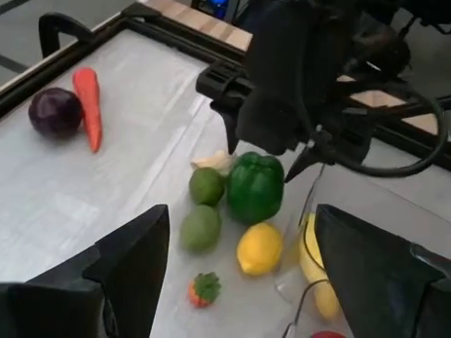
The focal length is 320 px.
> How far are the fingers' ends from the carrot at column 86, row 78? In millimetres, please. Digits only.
442
